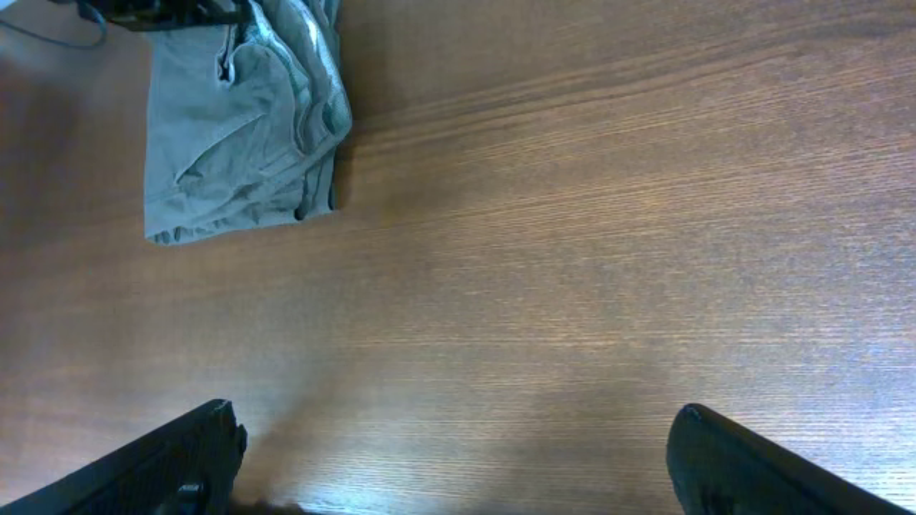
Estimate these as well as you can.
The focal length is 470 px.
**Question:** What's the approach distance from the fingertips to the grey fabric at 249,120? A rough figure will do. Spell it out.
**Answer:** Thirty-eight centimetres.

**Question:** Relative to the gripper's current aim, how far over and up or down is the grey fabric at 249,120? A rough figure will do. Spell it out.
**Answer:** Twenty centimetres left; one centimetre up.

